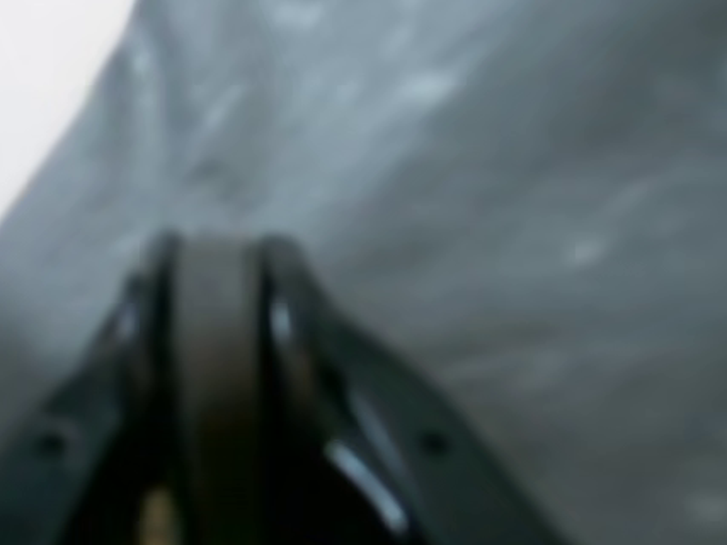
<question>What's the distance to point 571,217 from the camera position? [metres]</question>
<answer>0.166 metres.</answer>
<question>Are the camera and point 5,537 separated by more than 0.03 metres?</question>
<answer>Yes.</answer>
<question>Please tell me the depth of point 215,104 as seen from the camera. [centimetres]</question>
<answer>20.7 centimetres.</answer>
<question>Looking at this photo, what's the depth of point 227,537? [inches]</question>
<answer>3.6 inches.</answer>
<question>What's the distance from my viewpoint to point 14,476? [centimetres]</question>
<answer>7.4 centimetres.</answer>
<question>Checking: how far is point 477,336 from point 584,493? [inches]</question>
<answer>1.3 inches.</answer>
